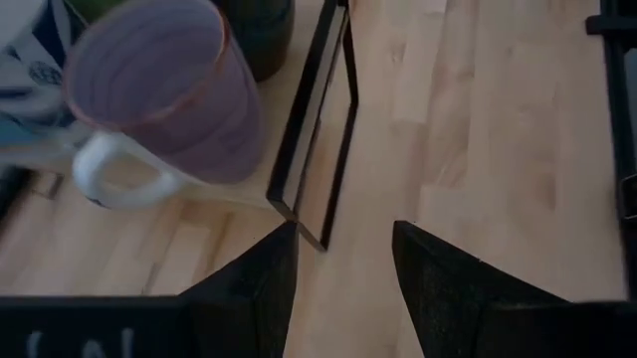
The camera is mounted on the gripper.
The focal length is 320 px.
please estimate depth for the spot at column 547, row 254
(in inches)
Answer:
12.8 inches
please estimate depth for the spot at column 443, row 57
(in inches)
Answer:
17.0 inches
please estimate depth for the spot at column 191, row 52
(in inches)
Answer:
7.2 inches
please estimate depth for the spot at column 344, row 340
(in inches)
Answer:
12.6 inches
